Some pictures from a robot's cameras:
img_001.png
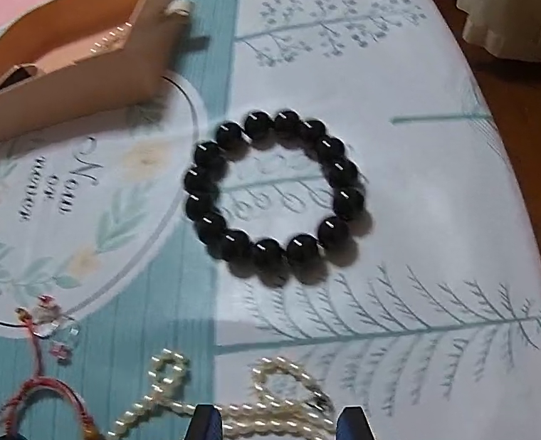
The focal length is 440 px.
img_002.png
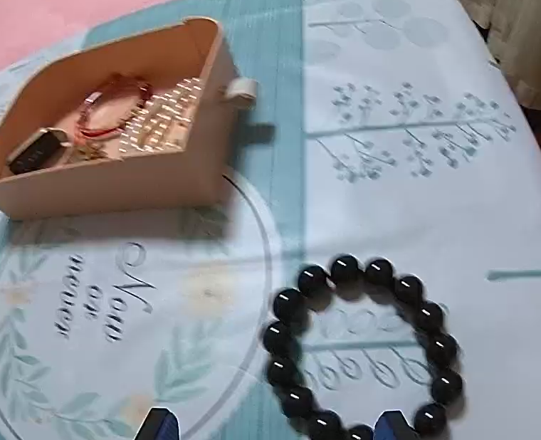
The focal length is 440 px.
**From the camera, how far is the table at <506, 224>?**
Approximately 8.0 inches

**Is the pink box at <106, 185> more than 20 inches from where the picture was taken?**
No

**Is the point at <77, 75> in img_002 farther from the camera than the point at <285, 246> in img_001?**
Yes

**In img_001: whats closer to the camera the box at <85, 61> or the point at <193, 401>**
The point at <193, 401>

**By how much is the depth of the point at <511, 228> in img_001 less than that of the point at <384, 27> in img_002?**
5.3 inches

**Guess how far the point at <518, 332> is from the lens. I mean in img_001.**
Approximately 6.1 inches

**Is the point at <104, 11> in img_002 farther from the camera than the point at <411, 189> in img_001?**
Yes

